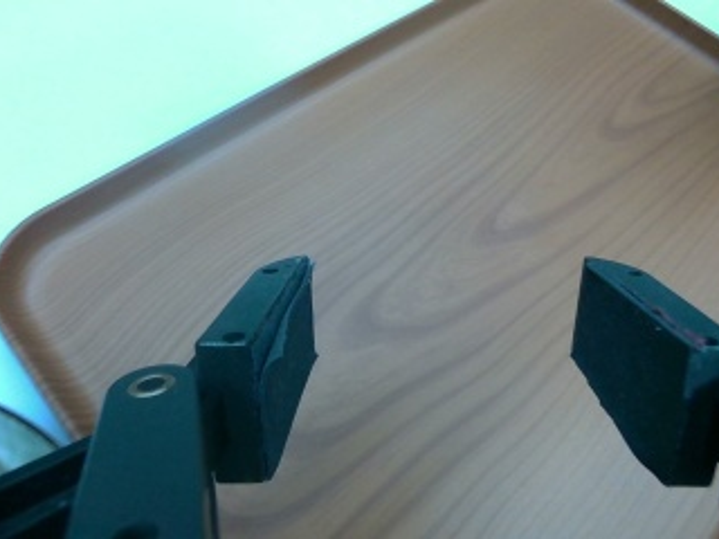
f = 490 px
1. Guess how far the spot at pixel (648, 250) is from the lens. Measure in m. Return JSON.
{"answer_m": 0.217}
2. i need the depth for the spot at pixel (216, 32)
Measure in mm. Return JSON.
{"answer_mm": 268}
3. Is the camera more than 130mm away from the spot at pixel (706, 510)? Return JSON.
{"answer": true}
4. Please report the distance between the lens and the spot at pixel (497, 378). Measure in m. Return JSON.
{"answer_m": 0.186}
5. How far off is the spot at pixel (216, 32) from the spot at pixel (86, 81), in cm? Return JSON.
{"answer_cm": 7.0}
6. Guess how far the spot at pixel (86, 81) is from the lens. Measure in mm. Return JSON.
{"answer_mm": 246}
